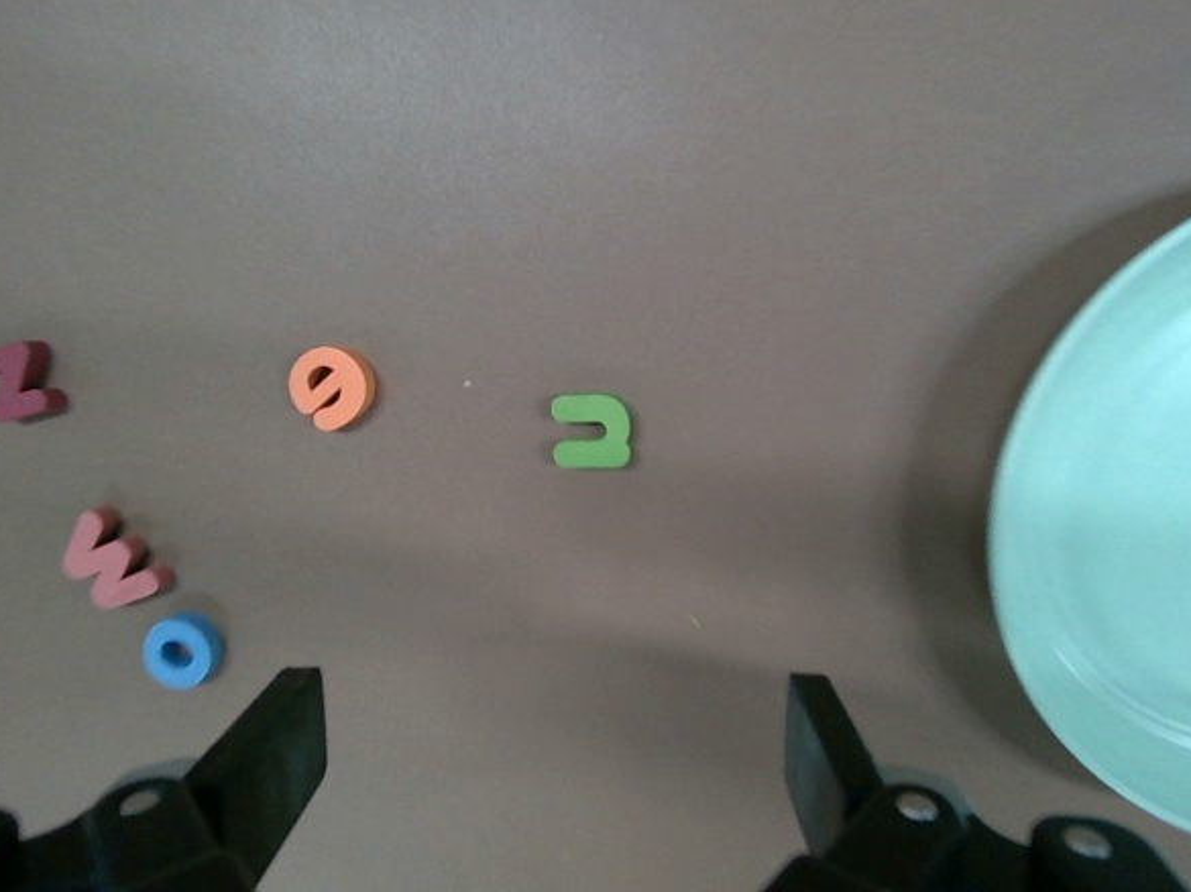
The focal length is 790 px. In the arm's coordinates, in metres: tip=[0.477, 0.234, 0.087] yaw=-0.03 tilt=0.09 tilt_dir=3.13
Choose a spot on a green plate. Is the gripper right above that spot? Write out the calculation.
Green plate: pixel (1147, 589)
Where the gripper would land: (605, 552)
Offset right in the picture ≈ 0.167 m
Offset up in the picture ≈ -0.007 m
Picture right, in the arm's axes = (cos(yaw), sin(yaw)) = (cos(-0.03), sin(-0.03)) = (1.000, -0.030)
Picture up, in the arm's axes = (-sin(yaw), cos(yaw)) = (0.030, 1.000)
Move = offset right · picture right + offset up · picture up = 0.167 · (1.000, -0.030) + (-0.007) · (0.030, 1.000) = (0.167, -0.012) m
Target = tip + move = (0.477, 0.234) + (0.167, -0.012) = (0.644, 0.222) m
Length of the move = √(0.167² + (-0.012)²) = 0.167 m
Lined up (within 0.02 m)? 0.167 ≥ 0.02, so no
